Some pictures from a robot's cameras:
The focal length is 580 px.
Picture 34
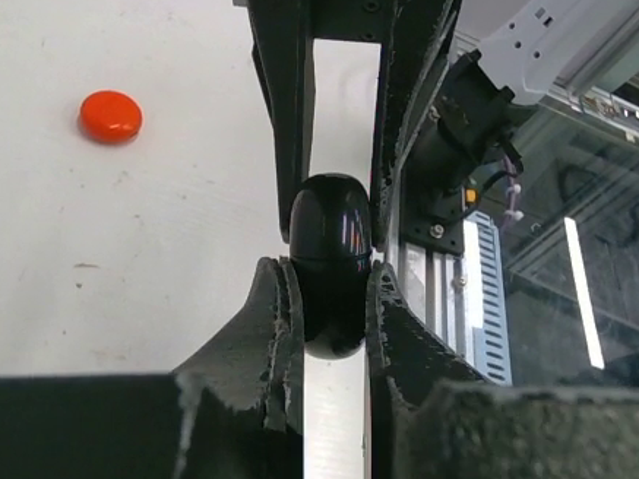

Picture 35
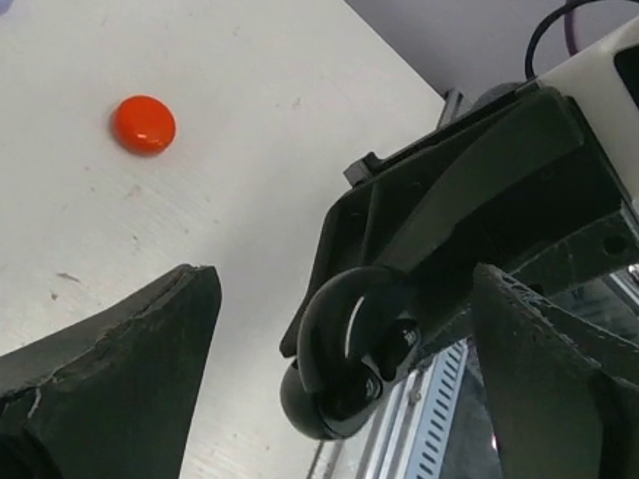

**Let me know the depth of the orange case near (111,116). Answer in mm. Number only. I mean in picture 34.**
469

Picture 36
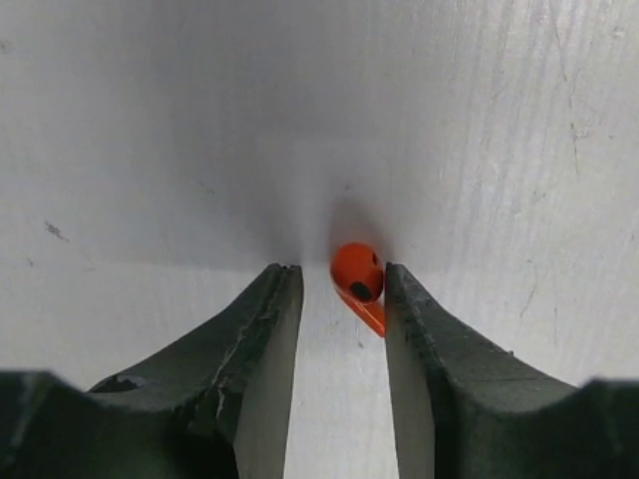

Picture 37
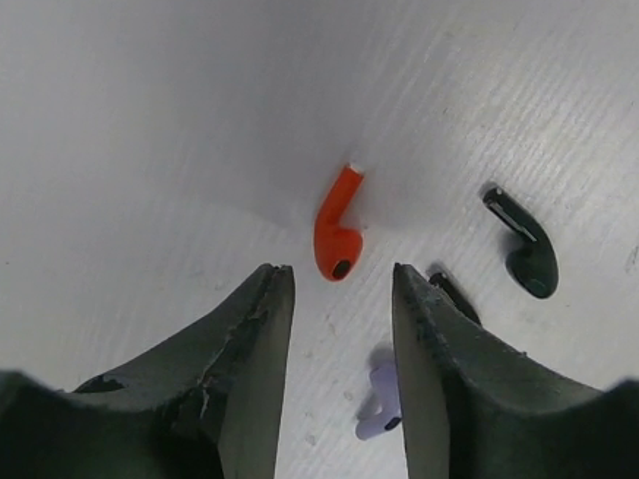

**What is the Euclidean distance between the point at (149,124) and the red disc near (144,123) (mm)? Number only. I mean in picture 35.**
5

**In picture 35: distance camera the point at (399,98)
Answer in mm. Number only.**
697

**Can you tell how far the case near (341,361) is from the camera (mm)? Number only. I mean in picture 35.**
150

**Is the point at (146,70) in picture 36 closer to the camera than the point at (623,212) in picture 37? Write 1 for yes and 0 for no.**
1

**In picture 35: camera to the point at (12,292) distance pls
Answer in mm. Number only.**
376

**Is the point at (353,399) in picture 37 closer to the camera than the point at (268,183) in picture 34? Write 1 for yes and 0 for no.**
1

